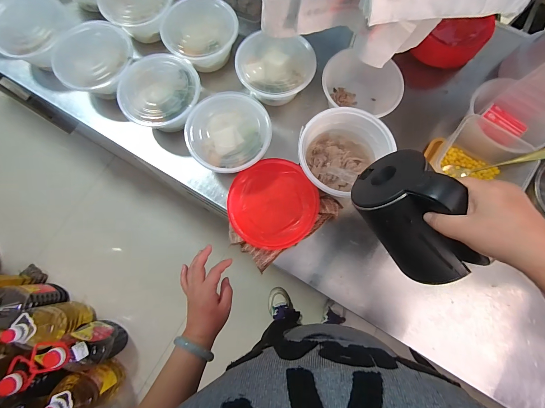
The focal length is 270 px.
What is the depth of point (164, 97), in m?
0.528
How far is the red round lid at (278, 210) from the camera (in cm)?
53.1
